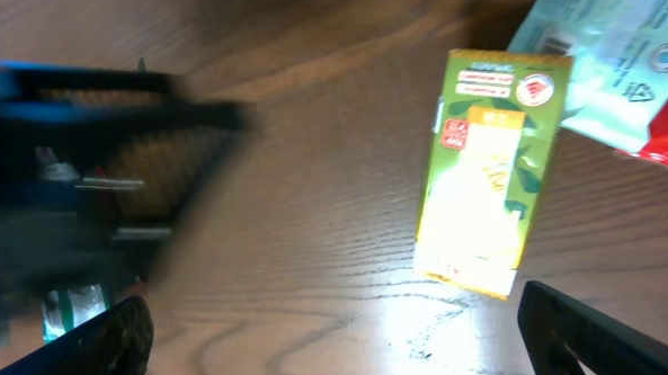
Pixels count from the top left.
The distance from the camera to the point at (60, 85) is 17.4 cm.
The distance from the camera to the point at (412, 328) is 27.3 cm.
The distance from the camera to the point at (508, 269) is 20.1 cm.
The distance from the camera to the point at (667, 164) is 19.4 cm.
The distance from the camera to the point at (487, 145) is 18.8 cm.
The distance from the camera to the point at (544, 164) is 18.1 cm.
